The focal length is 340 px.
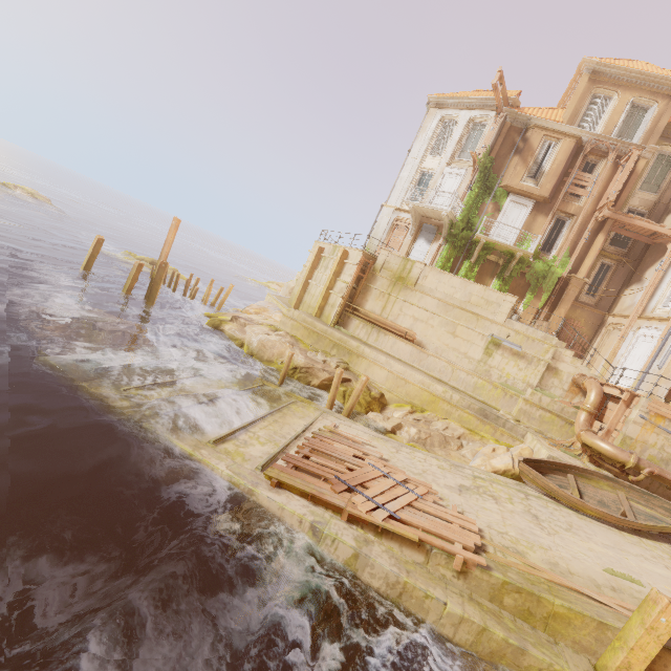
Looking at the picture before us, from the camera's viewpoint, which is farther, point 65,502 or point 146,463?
point 146,463

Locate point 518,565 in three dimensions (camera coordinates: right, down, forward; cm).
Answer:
(413, 519, 757)

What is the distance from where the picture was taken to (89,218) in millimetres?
53875

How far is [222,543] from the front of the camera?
714 cm

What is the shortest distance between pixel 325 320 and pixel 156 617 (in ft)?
57.2

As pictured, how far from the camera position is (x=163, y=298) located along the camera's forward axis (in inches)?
995

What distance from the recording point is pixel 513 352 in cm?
1728

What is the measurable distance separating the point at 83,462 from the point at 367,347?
13.7 m

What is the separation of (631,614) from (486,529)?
2.90 m

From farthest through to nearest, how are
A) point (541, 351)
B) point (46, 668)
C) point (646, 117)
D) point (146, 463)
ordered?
point (646, 117) → point (541, 351) → point (146, 463) → point (46, 668)

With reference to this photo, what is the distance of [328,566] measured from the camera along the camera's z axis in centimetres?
727

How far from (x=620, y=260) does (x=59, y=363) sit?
30.2 metres

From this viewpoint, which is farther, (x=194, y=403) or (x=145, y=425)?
(x=194, y=403)

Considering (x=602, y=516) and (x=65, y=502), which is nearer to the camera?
(x=65, y=502)

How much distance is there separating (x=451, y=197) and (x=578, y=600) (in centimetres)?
2073

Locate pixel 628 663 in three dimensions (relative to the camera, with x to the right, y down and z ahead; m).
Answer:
(5.37, 6.00, 6.14)

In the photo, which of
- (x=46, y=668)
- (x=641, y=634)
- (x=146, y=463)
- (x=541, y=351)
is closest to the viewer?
(x=46, y=668)

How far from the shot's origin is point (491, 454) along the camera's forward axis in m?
13.7

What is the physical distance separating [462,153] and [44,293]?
88.8 feet

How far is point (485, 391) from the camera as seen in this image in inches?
689

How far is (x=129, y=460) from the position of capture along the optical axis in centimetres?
813

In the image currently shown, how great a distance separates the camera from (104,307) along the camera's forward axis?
60.2ft

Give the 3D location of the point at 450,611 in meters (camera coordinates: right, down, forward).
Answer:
(2.24, 5.38, 6.54)
